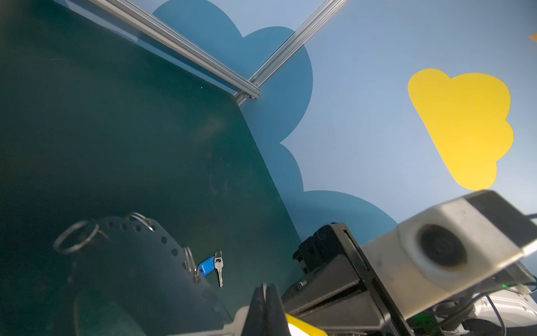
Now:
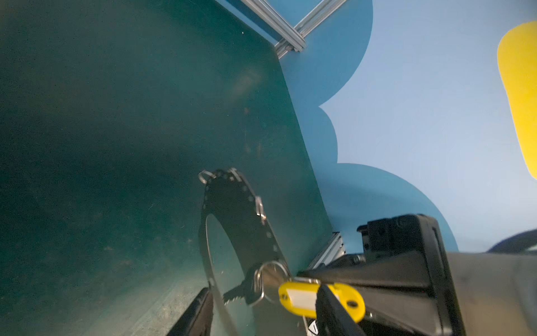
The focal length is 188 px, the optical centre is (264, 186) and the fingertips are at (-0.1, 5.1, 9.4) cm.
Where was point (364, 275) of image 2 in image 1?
[308, 297]
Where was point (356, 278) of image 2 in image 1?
[302, 303]
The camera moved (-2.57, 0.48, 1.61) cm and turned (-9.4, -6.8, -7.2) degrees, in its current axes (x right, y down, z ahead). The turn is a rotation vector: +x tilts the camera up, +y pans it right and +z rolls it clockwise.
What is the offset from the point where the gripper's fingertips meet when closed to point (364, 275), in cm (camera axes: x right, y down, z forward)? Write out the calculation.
Same point in image 1: (308, 297)
Lens distortion: small
Corrected for the turn = (308, 297) rotated by (9.4, 6.8, 7.2) degrees = (316, 267)
Disparity in x = 316 - 364 = -48 px
Pixels from centre = 316 - 264 = 52 px
Depth = (focal length * move right - pixels from centre * move ahead) / disparity = (188 * (-2.57) - 52 * 1.61) / (-48) = (-483.16 - 83.72) / (-48) = -566.88 / (-48) = 11.8 cm
Right of the camera ~ 6.3 cm
Down from the camera ~ 5.1 cm
Offset = (right, down, depth) - fingertips = (6.3, 5.1, 11.8) - (-0.1, 5.1, 9.4) = (6.4, 0.0, 2.4) cm
Would closing now pinch that exact spot? no
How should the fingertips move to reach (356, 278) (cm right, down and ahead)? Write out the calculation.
Same point in image 1: (302, 303)
Lens distortion: small
Corrected for the turn = (302, 303) rotated by (9.4, 6.8, 7.2) degrees = (309, 271)
Disparity in x = 309 - 356 = -47 px
Pixels from centre = 309 - 264 = 45 px
Depth = (focal length * move right - pixels from centre * move ahead) / disparity = (188 * (-2.57) - 45 * 1.61) / (-47) = (-483.16 - 72.45) / (-47) = -555.61 / (-47) = 11.8 cm
Right of the camera ~ 5.8 cm
Down from the camera ~ 5.3 cm
Offset = (right, down, depth) - fingertips = (5.8, 5.3, 11.8) - (-0.1, 5.1, 9.4) = (5.9, 0.2, 2.4) cm
Would closing now pinch that exact spot? no
